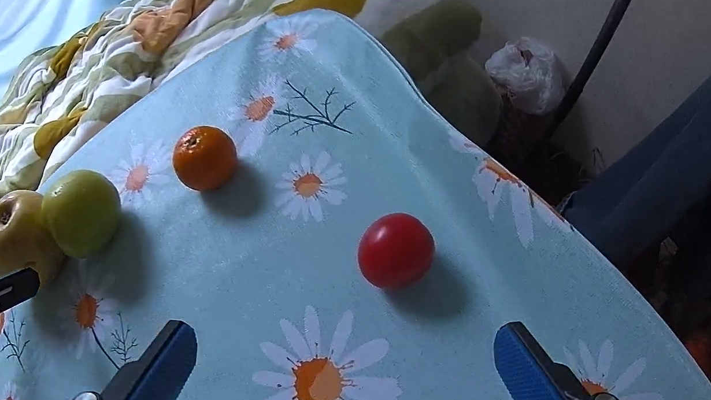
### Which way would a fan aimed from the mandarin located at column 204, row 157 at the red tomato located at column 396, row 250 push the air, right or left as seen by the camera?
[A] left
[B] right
B

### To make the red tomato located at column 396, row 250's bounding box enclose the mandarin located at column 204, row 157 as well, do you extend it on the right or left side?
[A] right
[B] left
B

